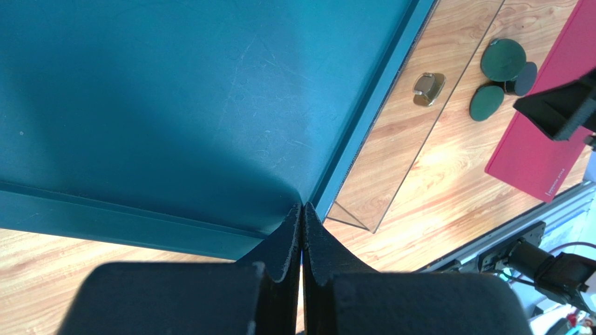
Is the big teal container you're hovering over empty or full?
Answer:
The part in view is empty
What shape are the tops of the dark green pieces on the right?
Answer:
The dark green pieces have round tops.
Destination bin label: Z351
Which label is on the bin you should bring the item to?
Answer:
Z351
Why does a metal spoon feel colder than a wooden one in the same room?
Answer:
Metal conducts heat away from your hand faster than wood does.
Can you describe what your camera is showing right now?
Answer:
My dark gripper is over a light wooden surface beside a large teal box, with a clear panel, a small metallic object, some dark green round pieces, a red flat item and another dark gripper off to the right.
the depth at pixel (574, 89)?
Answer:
approx. 0.307 m
